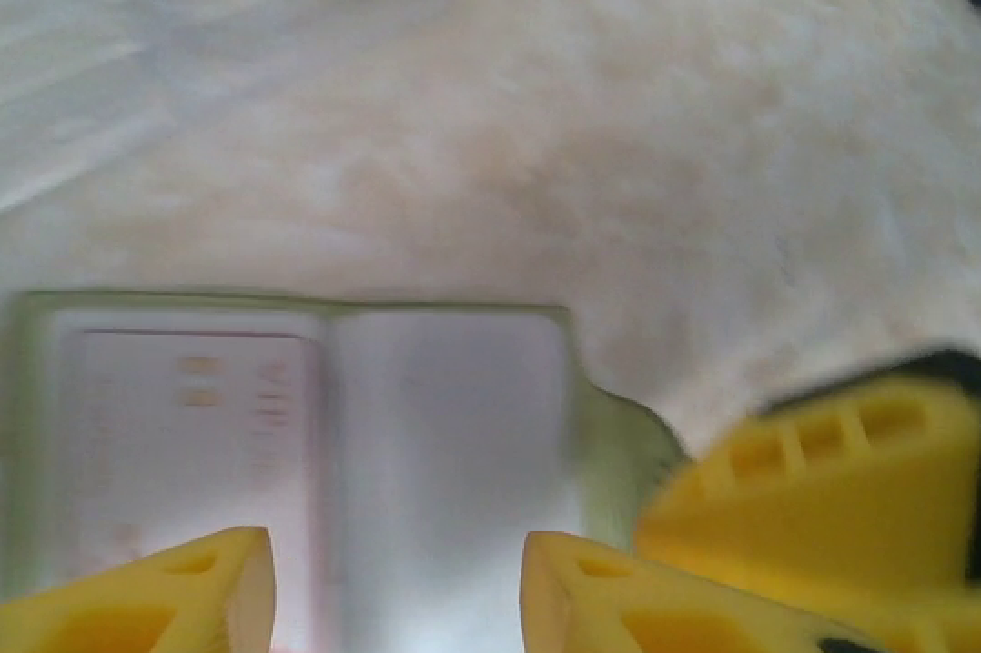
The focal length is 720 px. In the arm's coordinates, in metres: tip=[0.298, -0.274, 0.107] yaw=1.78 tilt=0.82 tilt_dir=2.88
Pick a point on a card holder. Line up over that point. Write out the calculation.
Card holder: at (441, 464)
Going straight down, the gripper lands at: (232, 529)
Error right in the image ≈ 0.051 m
Error up in the image ≈ 0.016 m
Image right, in the arm's axes = (cos(yaw), sin(yaw)) = (cos(1.78), sin(1.78)) = (-0.208, 0.978)
Image up, in the arm's axes = (-sin(yaw), cos(yaw)) = (-0.978, -0.208)
Move = error right · image right + error up · image up = 0.051 · (-0.208, 0.978) + 0.016 · (-0.978, -0.208) = (-0.026, 0.047) m
Target = tip + move = (0.298, -0.274) + (-0.026, 0.047) = (0.272, -0.227) m
Distance to move = √((-0.026)² + 0.047²) = 0.054 m
Lined up before the move (within 0.02 m)? 0.054 ≥ 0.02, so no
